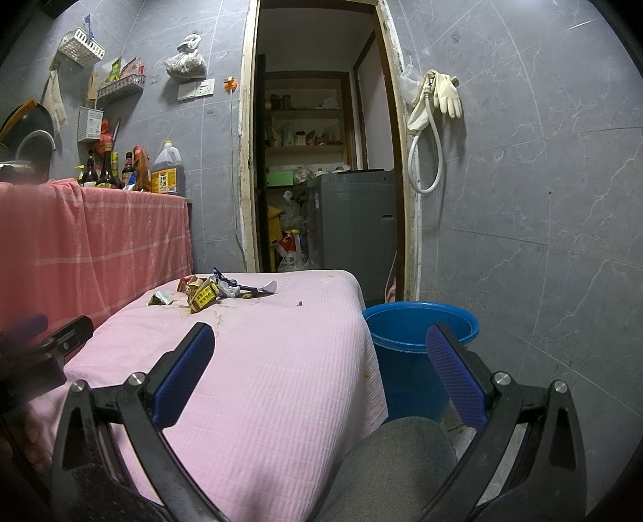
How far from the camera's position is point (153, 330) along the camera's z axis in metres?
0.293

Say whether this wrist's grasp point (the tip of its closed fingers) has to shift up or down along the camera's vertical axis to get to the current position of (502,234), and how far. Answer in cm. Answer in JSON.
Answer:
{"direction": "up", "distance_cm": 10.4}

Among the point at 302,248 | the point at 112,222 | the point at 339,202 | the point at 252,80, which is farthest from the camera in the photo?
the point at 302,248

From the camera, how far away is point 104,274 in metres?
0.362

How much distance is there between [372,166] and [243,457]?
2021 millimetres

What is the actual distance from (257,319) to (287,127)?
2.187 meters

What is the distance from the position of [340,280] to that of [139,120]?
3.689 ft

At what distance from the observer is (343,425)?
191mm

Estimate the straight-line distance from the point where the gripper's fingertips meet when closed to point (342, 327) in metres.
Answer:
0.191

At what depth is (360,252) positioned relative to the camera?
1.397 m

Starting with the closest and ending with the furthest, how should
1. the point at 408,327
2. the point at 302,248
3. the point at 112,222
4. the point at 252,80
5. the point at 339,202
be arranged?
the point at 112,222, the point at 408,327, the point at 252,80, the point at 339,202, the point at 302,248

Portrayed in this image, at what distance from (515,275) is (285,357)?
72.7cm

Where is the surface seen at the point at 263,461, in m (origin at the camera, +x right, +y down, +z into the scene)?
(-0.038, 0.148, 0.129)

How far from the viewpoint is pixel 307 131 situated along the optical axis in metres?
2.138

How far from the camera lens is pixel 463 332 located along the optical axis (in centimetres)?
46.0

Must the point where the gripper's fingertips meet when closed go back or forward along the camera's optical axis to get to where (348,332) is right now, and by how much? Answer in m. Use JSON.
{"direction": "forward", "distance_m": 0.173}

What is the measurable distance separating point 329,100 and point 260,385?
2.477m

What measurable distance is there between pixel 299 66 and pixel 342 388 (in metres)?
2.571

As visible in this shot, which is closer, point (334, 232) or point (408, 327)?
point (408, 327)

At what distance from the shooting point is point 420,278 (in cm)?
106.8

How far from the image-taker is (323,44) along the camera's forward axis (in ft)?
5.154

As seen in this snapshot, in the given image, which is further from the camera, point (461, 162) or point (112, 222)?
point (461, 162)

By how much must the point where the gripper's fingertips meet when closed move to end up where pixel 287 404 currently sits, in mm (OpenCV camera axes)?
(-27, 93, 57)

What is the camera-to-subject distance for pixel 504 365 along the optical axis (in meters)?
0.591

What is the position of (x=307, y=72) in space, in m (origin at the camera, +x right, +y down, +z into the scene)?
(-0.094, -1.770, 1.918)

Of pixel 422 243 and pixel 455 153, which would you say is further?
pixel 422 243

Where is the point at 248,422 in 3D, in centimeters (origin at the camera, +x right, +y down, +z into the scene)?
(-5.5, 13.3, 15.9)
